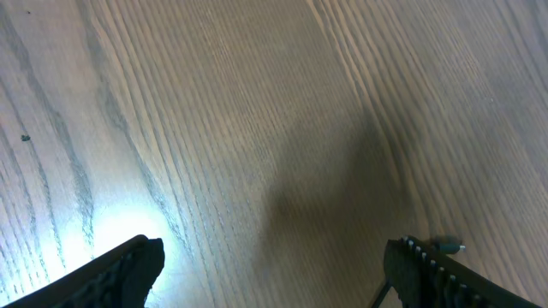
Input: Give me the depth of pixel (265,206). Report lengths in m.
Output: Roughly 0.229 m from the viewpoint.
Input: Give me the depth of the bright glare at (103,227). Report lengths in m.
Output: Roughly 0.209 m from the viewpoint.
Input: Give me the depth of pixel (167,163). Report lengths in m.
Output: Roughly 0.223 m from the viewpoint.
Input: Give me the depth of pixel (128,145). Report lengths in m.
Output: Roughly 0.221 m from the viewpoint.
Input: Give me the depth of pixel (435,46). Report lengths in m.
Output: Roughly 0.279 m from the viewpoint.
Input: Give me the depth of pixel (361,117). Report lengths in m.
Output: Roughly 0.254 m from the viewpoint.
